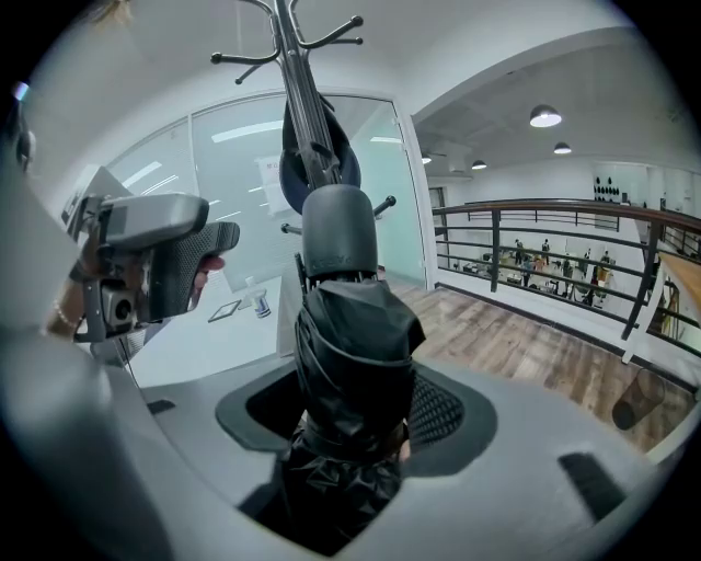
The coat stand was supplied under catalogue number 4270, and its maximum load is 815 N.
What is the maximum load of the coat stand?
815 N
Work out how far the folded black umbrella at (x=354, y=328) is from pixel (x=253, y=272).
About 1.41 m apart.
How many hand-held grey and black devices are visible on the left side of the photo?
There is one such device.
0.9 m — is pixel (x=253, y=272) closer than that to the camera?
no
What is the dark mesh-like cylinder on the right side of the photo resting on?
It is resting on the wood-look floor.
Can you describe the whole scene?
A wide fisheye view shows a bundle of black fabric with a dark handle held up close to the camera, with a coat stand behind it. A hand holds a grey and black device on the left, in front of a frosted glass partition and a white table. On the right, a railing overlooks a lower level filled with equipment.
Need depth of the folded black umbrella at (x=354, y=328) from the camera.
Roughly 0.07 m from the viewpoint.
